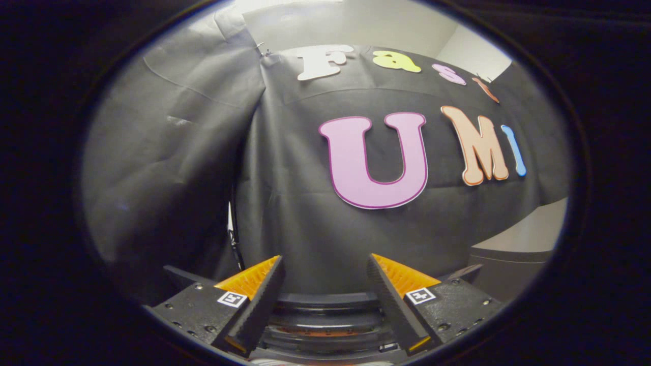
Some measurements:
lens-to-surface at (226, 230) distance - 0.354 m
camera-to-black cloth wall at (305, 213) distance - 0.441 m
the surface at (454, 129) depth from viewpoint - 0.377 m
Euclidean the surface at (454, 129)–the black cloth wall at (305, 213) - 0.543 m
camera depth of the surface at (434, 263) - 0.363 m
